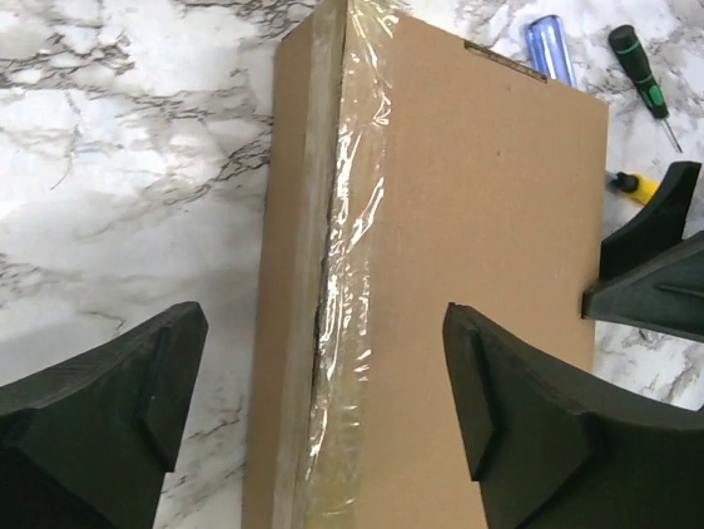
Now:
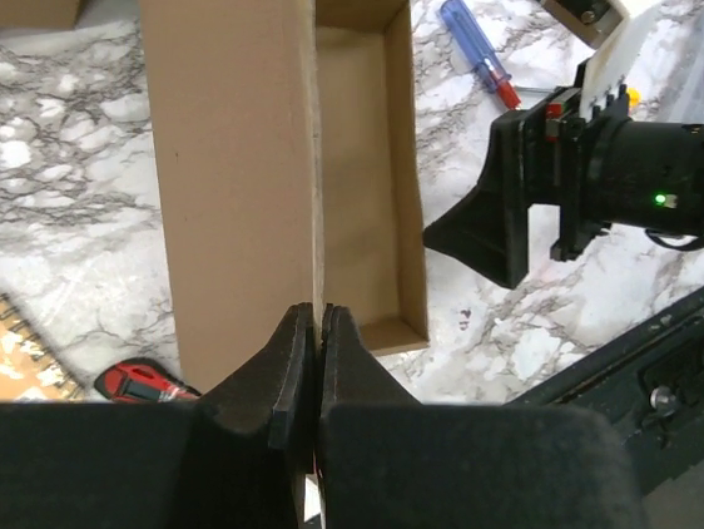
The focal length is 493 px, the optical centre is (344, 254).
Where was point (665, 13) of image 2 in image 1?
out of view
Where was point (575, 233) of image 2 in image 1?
moved
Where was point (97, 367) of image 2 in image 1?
out of view
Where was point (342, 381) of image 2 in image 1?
on the gripper
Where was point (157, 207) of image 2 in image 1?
[17, 259]
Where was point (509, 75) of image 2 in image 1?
hidden
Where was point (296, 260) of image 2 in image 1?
moved
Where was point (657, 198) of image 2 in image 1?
out of view
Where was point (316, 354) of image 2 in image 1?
on the gripper
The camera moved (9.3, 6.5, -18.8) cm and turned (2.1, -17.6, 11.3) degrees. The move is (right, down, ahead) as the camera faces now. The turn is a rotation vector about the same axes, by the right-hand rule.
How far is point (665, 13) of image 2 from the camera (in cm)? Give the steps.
Same point in image 1: out of view, so can't triangulate
Estimated depth ≈ 55.5 cm
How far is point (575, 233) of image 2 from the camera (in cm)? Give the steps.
Same point in image 1: it moved, so can't triangulate
Estimated depth ≈ 27.3 cm
